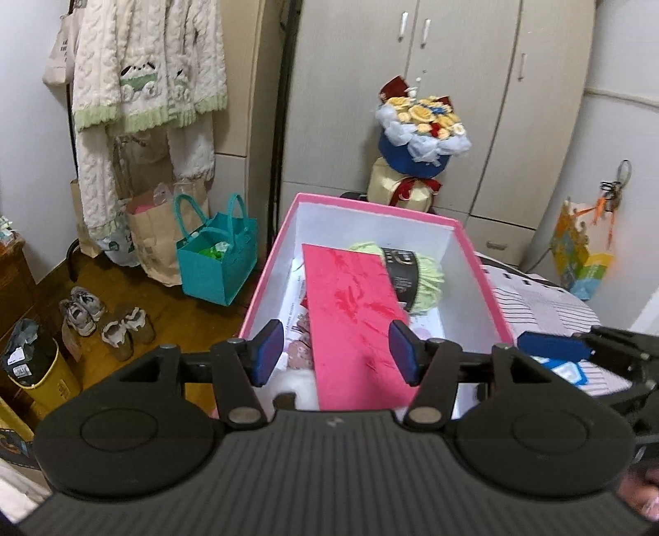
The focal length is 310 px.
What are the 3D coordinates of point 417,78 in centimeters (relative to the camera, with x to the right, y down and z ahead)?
(25.3, -52.3, 78.7)

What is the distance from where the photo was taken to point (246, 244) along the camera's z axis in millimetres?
1044

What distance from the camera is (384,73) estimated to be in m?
0.832

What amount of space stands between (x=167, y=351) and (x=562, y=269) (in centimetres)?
105.5

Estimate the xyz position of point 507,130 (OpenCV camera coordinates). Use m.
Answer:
(0.608, -0.431, 0.885)

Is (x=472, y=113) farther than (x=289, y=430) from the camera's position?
Yes

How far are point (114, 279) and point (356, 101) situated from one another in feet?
4.275

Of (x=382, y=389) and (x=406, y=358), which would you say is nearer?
(x=406, y=358)

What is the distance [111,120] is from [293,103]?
1.855ft

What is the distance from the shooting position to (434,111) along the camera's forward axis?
69.9cm

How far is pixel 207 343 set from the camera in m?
1.051

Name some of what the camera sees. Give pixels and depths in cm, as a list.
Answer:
- teal bag [214,264]: 87.1 cm
- pink box [486,289]: 26.7 cm
- flower bouquet [420,124]: 68.1 cm
- red envelope [350,313]: 25.7 cm
- black label [412,268]: 34.0 cm
- knitted cardigan [140,74]: 58.7 cm

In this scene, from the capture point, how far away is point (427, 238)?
37.5cm

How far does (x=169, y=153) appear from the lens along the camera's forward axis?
108.0cm

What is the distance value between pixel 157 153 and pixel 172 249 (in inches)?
17.65

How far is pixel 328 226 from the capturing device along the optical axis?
383mm

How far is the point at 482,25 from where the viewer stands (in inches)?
27.32

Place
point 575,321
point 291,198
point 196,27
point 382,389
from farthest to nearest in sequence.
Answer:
point 291,198
point 196,27
point 575,321
point 382,389
